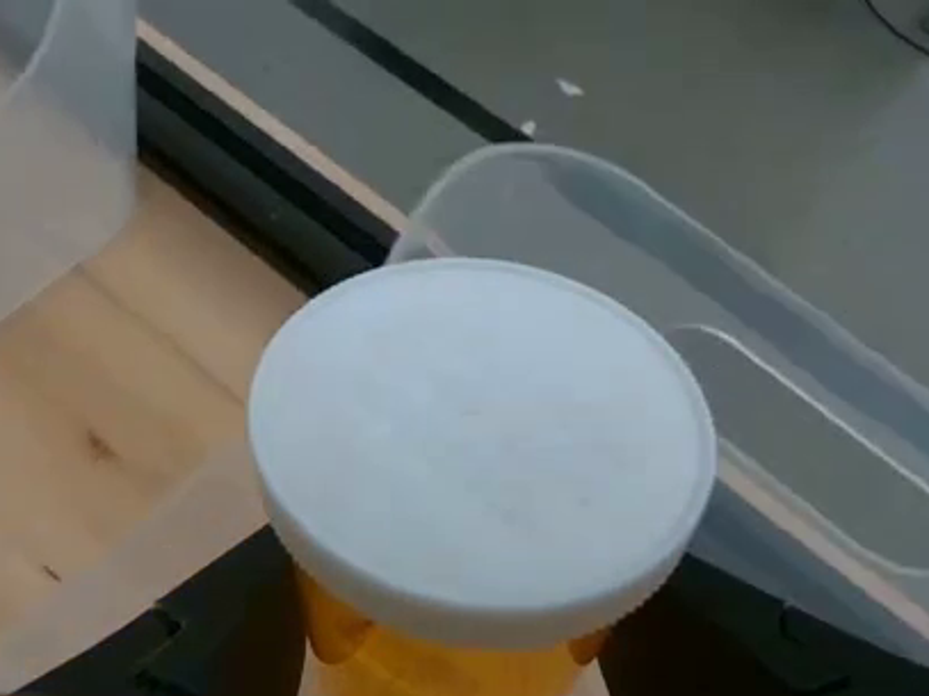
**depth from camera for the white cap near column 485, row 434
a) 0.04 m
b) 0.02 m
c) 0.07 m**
c)

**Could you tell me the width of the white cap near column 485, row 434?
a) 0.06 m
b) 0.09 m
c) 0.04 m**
c)

